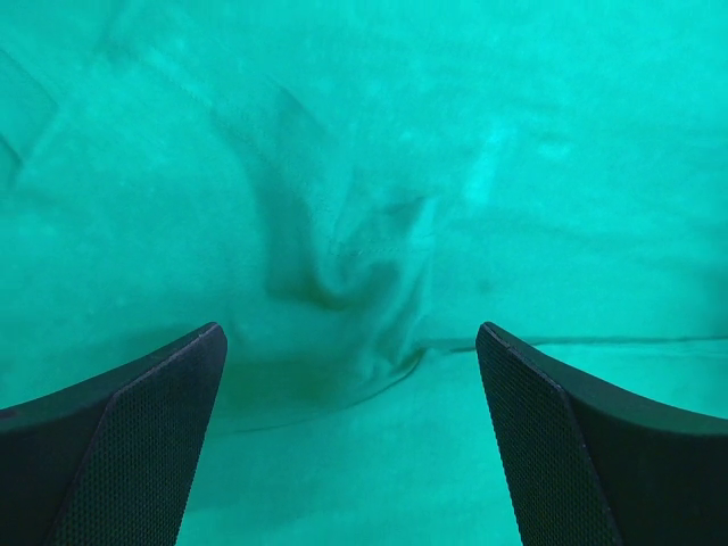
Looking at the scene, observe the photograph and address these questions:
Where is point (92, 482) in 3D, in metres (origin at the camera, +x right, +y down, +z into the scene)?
(-0.050, 0.037, 0.080)

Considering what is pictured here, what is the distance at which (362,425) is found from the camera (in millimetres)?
196

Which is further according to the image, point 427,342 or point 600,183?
point 600,183

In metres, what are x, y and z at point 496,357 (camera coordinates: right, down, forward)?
(0.038, 0.023, 0.131)

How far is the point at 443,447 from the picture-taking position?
21.0 cm

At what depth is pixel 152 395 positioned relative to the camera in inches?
4.00

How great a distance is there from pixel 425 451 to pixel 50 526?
0.532ft

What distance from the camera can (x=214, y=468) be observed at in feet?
0.574

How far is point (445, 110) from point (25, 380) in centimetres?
19.9

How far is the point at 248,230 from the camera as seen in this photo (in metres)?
0.177

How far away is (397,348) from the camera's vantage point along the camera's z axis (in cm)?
20.1

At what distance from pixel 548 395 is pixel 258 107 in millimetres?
150

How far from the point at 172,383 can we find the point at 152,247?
73 millimetres

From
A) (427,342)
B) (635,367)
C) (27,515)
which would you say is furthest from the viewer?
(635,367)

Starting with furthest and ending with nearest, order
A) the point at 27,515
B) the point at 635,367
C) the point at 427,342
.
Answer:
the point at 635,367
the point at 427,342
the point at 27,515

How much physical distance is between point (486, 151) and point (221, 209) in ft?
0.414

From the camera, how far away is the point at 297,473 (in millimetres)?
186

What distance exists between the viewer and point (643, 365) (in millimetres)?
254

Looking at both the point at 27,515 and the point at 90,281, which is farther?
the point at 90,281

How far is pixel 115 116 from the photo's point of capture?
6.32 inches

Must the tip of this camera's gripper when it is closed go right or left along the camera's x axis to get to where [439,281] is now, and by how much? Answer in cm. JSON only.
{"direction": "right", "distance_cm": 4.0}

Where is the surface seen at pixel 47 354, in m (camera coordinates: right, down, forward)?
(-0.112, 0.027, 0.155)

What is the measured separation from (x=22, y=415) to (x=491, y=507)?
0.209 meters

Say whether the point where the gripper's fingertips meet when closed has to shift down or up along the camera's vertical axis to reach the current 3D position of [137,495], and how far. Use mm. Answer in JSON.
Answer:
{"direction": "down", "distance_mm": 28}

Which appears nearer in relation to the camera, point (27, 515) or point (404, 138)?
point (27, 515)

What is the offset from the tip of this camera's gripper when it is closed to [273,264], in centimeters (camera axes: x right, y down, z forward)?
(-3.1, -2.4, 3.1)

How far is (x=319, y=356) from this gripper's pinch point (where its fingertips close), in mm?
44
